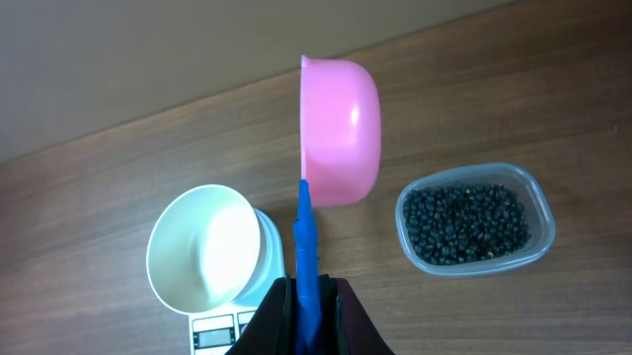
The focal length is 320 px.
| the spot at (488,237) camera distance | 37.6 centimetres |
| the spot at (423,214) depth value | 38.1 centimetres |
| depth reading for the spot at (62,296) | 57.4 centimetres |
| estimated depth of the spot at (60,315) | 56.0 centimetres |
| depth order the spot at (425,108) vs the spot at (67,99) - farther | The spot at (67,99) |
